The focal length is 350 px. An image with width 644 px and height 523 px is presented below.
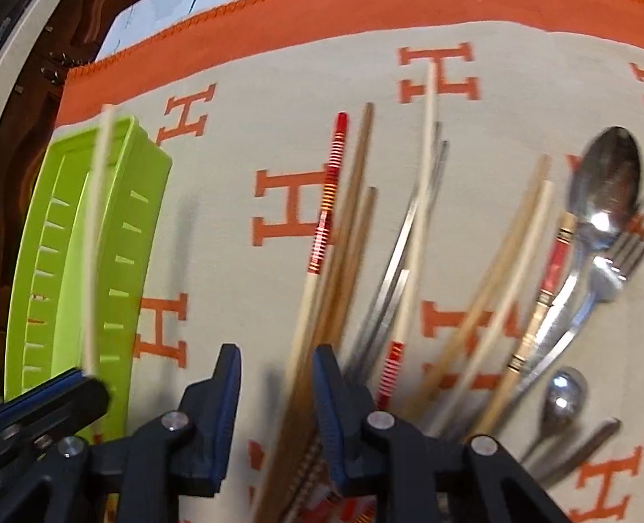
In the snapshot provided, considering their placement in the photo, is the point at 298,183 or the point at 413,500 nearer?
the point at 413,500

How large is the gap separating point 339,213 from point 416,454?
0.126m

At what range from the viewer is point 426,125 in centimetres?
16.7

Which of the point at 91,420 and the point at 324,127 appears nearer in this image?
the point at 91,420

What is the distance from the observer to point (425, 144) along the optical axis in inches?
6.55

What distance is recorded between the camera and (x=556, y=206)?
0.142m

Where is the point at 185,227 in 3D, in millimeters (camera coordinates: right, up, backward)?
(-83, 21, -201)

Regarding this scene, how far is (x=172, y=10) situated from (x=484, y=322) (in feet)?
1.297

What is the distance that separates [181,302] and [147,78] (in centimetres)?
20.6

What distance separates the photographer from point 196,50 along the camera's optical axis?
0.234 metres

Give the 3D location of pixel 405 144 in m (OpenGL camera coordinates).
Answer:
(0.044, 0.060, -0.170)

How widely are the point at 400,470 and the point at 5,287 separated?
0.479 metres

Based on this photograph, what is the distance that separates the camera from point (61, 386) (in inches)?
4.13

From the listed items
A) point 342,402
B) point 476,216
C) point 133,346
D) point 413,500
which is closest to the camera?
point 413,500

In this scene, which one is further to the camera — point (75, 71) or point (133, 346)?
point (75, 71)

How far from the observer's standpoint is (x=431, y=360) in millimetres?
148

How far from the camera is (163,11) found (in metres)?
0.282

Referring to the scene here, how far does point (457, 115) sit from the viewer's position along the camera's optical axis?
0.540 ft

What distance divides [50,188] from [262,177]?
18.4cm

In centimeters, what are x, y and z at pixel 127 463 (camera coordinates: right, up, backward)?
(-3.9, -4.2, -5.5)

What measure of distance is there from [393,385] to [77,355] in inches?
8.87

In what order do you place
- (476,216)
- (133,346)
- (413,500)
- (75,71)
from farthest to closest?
1. (75,71)
2. (133,346)
3. (476,216)
4. (413,500)

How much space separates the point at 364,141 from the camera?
177 millimetres
